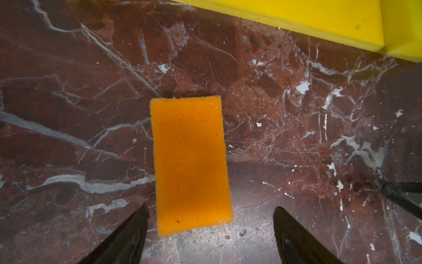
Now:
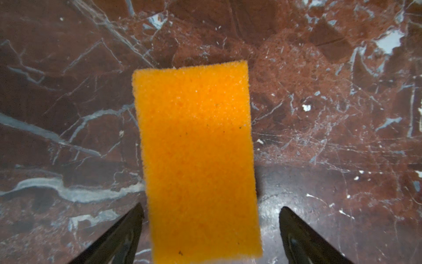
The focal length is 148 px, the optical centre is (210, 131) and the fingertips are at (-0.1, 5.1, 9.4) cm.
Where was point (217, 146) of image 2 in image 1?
[203, 146]
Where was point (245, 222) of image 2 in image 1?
[221, 197]
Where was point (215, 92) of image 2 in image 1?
[202, 113]
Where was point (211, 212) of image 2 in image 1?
[199, 191]
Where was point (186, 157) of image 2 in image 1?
[183, 153]
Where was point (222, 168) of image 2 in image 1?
[206, 160]
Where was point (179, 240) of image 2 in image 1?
[177, 212]
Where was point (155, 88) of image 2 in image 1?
[164, 109]
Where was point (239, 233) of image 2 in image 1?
[218, 205]
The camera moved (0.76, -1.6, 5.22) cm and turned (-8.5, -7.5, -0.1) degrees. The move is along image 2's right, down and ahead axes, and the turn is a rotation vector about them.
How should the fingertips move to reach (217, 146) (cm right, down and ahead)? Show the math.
Match in image 1: (203, 146)
Lens distortion: small
With the camera's turn undone = (203, 146) rotated by (8.5, 7.5, 0.1) degrees = (222, 124)
Shift in y = 124 − 146 = -22 px
Pixels from centre = 124 − 131 = -7 px
Depth = (focal length × move down − pixels from centre × move ahead) / shift = (148 × (-1.6) − (-7) × 5.22) / (-22) = (-236.8 − (-36.54)) / (-22) = -200.26 / (-22) = 9.1 cm
Right of the camera = (x − centre x) × depth / focal length = (217 − 210) × 9.1 / 148 = 0.4 cm
Down from the camera = (y − centre y) × depth / focal length = (146 − 131) × 9.1 / 148 = 0.9 cm
From the fingertips = (right, down, depth) − fingertips = (0.4, 0.9, 9.1) − (-0.1, 5.1, 9.4) = (0.5, -4.2, -0.3) cm
Between the fingers? no
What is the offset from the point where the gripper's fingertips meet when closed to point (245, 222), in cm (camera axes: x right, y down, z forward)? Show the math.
Match in image 1: (221, 197)
Lens distortion: small
With the camera's turn undone = (221, 197) rotated by (8.5, 7.5, 0.1) degrees = (240, 173)
Shift in y = 173 − 222 = -49 px
Pixels from centre = 173 − 131 = 42 px
Depth = (focal length × move down − pixels from centre × move ahead) / shift = (148 × (-1.6) − 42 × 5.22) / (-49) = (-236.8 − 219.24) / (-49) = -456.04 / (-49) = 9.3 cm
Right of the camera ≈ 2.2 cm
Down from the camera ≈ 5.3 cm
From the fingertips = (right, down, depth) − fingertips = (2.2, 5.3, 9.3) − (-0.1, 5.1, 9.4) = (2.3, 0.2, -0.1) cm
Between the fingers? maybe
